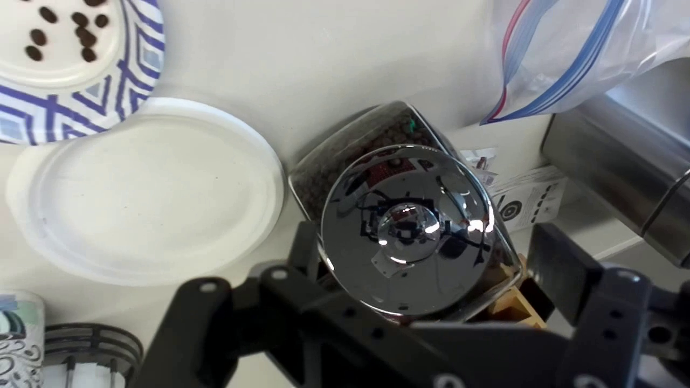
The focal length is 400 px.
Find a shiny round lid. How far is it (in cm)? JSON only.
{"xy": [411, 238], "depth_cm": 28.9}
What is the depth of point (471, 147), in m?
0.50
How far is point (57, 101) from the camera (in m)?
0.28
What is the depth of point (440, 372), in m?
0.07
